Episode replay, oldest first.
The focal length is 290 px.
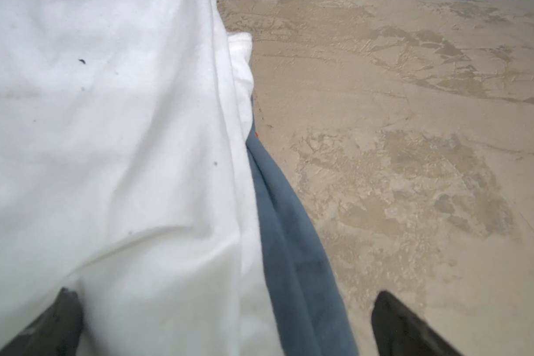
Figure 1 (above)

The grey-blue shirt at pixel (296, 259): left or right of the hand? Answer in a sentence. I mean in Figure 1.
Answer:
Relative to the end effector, the grey-blue shirt at pixel (296, 259) falls on the right.
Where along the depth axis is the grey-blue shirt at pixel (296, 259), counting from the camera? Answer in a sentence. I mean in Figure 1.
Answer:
The grey-blue shirt at pixel (296, 259) has a depth from the camera of 14.9 cm.
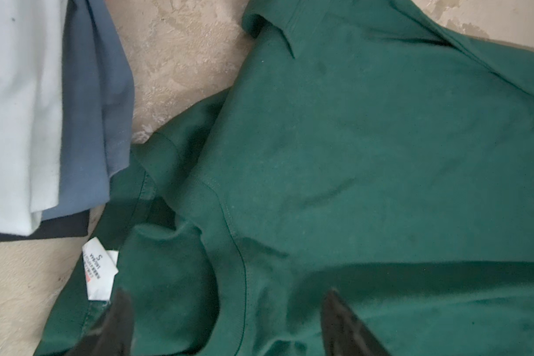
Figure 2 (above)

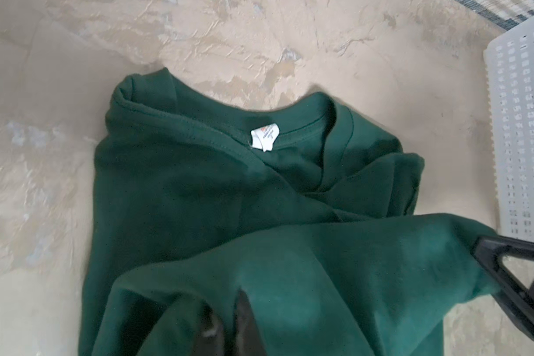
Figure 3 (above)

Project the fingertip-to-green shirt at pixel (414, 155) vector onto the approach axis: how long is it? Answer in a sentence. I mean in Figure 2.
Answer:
For the fingertips to be even with the green shirt at pixel (414, 155), the arm must advance 17.5 cm.
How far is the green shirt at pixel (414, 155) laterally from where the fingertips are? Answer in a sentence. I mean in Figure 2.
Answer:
The off-center distance of the green shirt at pixel (414, 155) from the gripper centerline is 17.8 cm to the right.
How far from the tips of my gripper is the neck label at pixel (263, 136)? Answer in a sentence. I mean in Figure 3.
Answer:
From the fingertips, the distance to the neck label at pixel (263, 136) comes to 14.9 cm.
